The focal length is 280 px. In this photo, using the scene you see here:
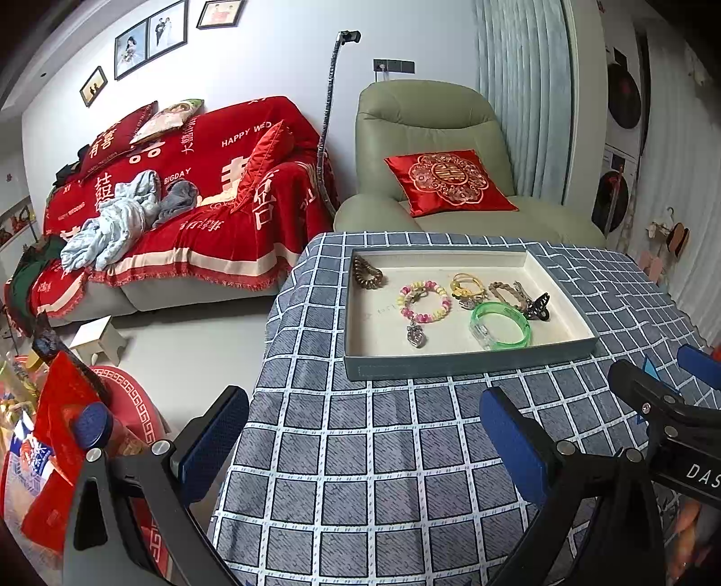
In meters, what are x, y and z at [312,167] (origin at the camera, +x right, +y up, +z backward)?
(-0.187, 0.511, -0.907)

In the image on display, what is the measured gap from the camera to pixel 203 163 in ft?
3.886

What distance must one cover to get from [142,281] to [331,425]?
116.3 cm

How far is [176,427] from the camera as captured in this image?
0.773m

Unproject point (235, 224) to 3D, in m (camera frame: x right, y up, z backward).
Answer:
(-0.459, 0.299, -0.885)

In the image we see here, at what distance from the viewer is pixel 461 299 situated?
337 millimetres

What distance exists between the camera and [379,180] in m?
1.097

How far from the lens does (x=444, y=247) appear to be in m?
0.405

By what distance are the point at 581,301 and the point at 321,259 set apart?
42.5cm

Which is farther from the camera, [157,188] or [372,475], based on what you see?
[157,188]

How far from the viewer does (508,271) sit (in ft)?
1.312

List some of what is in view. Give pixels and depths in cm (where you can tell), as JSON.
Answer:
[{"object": "green armchair", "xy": [428, 149], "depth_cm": 107.2}, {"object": "red-covered sofa", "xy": [195, 157], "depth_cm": 116.3}, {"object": "brown coil hair tie", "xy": [367, 273]}, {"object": "small white stool", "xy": [102, 338]}, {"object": "green bangle", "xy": [500, 325]}, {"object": "gold bracelet", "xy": [469, 286]}]

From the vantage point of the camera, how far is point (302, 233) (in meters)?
0.884

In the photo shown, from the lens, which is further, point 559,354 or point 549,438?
point 559,354

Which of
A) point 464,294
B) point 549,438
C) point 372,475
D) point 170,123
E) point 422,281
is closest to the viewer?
point 549,438

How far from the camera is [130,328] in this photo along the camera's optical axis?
1.149m

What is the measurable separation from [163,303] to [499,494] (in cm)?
134.0

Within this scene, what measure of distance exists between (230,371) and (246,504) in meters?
0.920
